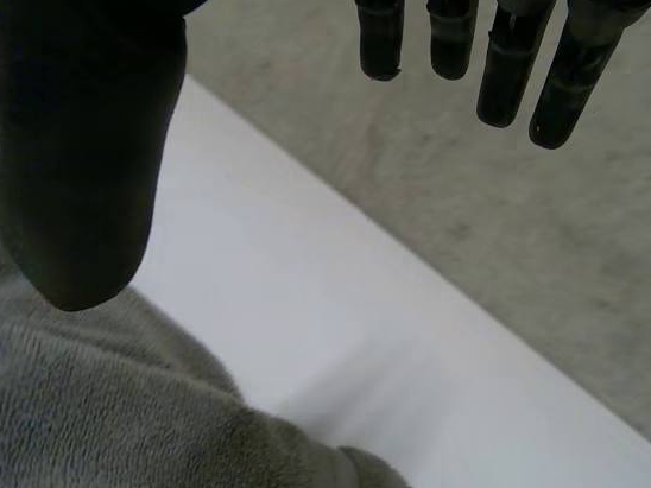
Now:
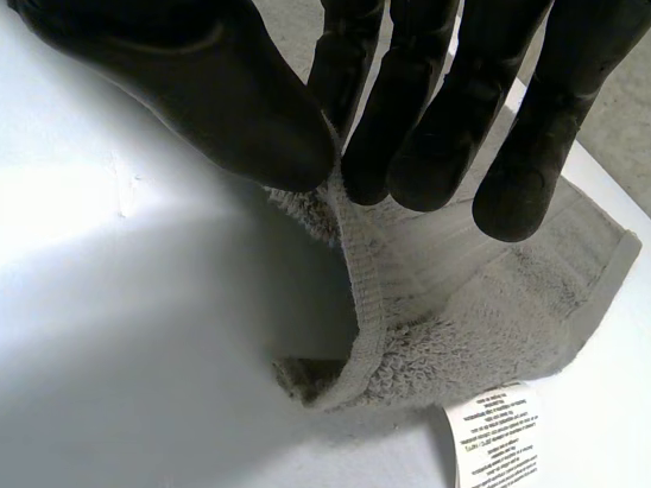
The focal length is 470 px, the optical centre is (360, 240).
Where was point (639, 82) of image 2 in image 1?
[419, 177]
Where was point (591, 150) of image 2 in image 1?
[399, 238]
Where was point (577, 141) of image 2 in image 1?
[387, 233]
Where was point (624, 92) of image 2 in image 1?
[410, 186]
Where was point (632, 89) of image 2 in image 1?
[415, 184]
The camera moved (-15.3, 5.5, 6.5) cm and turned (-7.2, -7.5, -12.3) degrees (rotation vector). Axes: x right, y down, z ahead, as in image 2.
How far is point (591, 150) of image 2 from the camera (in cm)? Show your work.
Match in image 1: (399, 238)
Lens distortion: small
With the camera's turn undone = (399, 238) rotated by (7.2, 7.5, 12.3) degrees = (468, 194)
Disparity in x = 468 - 591 = -123 px
Pixels from centre = 468 - 360 = 108 px
Depth = (focal length * move right - pixels from centre * move ahead) / disparity = (470 * (-15.3) - 108 * 6.5) / (-123) = (-7191 - 702) / (-123) = -7893 / (-123) = 64.2 cm
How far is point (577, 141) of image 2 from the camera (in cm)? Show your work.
Match in image 1: (387, 233)
Lens distortion: small
With the camera's turn undone = (387, 233) rotated by (7.2, 7.5, 12.3) degrees = (457, 186)
Disparity in x = 457 - 577 = -120 px
Pixels from centre = 457 - 360 = 97 px
Depth = (focal length * move right - pixels from centre * move ahead) / disparity = (470 * (-15.3) - 97 * 6.5) / (-120) = (-7191 - 630.5) / (-120) = -7821.5 / (-120) = 65.2 cm
